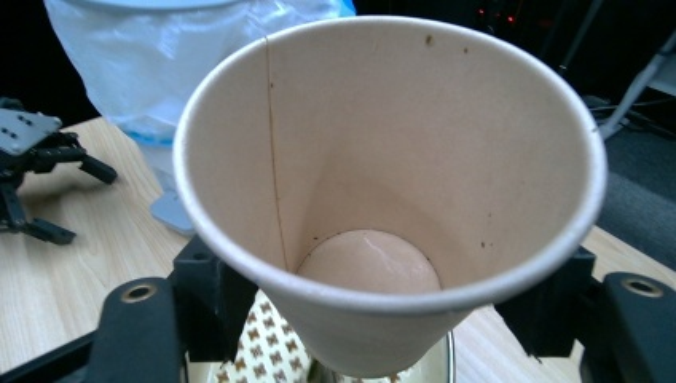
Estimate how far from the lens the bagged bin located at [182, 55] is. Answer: 23.0 centimetres
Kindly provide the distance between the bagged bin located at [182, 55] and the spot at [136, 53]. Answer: 3.6 centimetres
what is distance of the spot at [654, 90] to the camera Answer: 162.7 centimetres
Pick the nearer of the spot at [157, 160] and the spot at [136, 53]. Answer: the spot at [136, 53]
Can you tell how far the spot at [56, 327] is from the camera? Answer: 31.5 centimetres
